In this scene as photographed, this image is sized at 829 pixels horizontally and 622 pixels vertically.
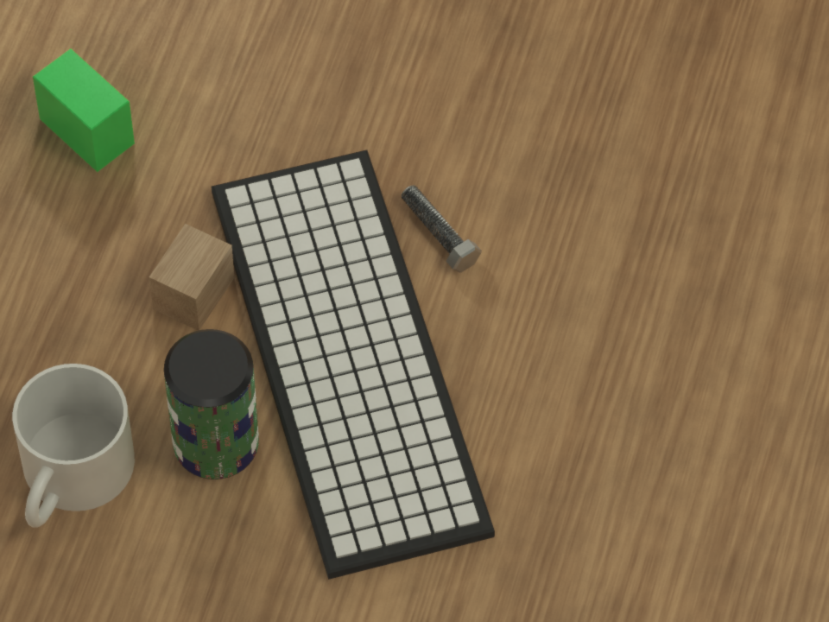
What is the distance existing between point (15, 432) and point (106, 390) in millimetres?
81

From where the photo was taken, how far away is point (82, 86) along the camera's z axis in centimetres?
249.5

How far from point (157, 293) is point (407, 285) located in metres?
0.196

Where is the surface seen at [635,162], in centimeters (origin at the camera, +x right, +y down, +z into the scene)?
(17.9, -12.0, 253.6)

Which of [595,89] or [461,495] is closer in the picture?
[461,495]

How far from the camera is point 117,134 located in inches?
98.78

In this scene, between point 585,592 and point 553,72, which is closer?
point 585,592

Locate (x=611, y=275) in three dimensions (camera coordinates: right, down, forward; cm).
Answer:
(15.7, -2.8, 248.1)

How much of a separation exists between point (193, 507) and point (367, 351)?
18.4 centimetres

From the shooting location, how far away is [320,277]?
2.458 metres

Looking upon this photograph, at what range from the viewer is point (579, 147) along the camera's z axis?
2543mm

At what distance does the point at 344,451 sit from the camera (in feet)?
7.806

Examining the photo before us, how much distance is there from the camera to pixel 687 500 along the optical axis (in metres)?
2.379

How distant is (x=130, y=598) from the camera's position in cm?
233.4

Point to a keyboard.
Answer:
[351, 365]

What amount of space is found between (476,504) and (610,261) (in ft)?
0.822

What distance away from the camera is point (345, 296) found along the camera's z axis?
2.449 metres

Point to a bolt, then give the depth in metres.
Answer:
(442, 231), 2.478 metres
